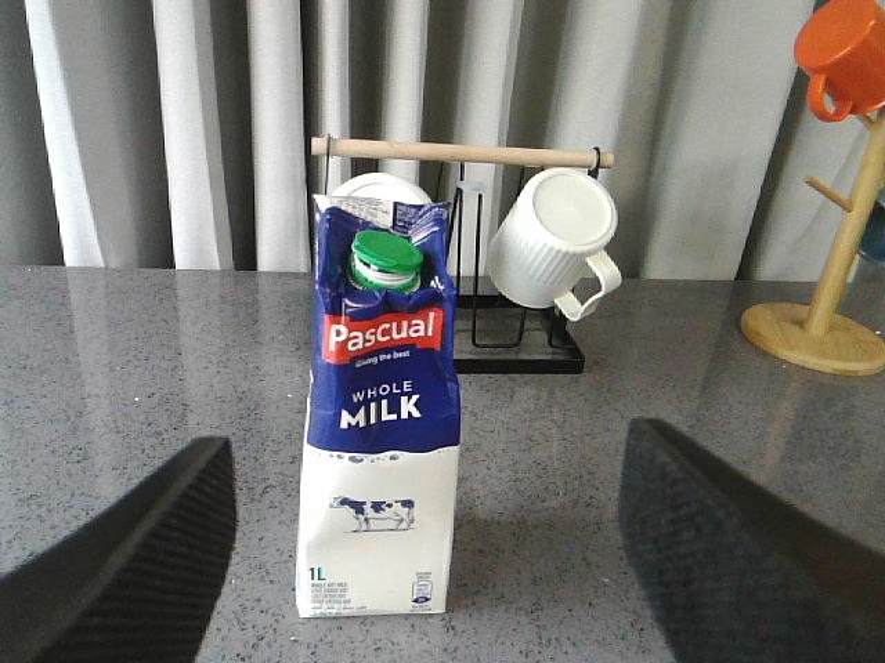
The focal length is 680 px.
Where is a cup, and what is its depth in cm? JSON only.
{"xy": [555, 234], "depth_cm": 49.8}
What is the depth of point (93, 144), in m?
0.646
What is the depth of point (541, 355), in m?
0.597
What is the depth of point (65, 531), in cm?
38.2
